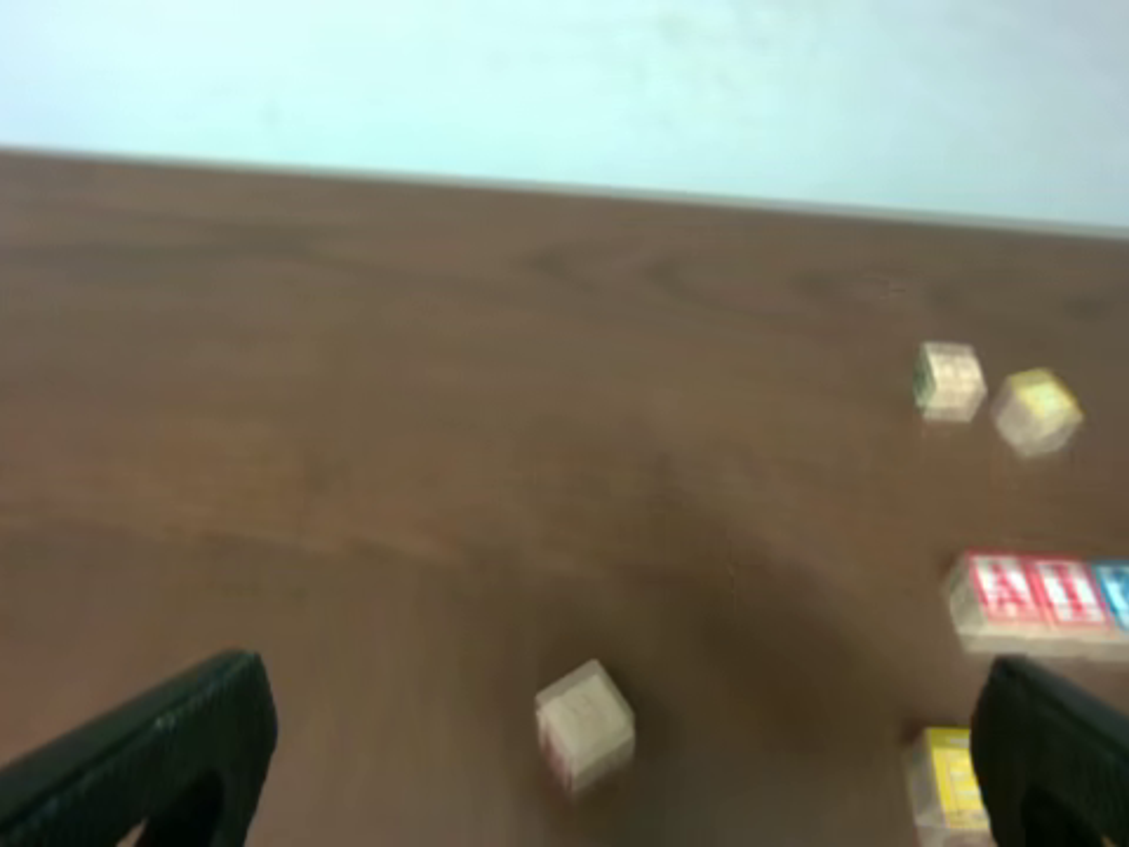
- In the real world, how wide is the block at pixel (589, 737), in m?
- Approx. 0.039 m
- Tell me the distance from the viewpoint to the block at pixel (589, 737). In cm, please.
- Approx. 30.7 cm
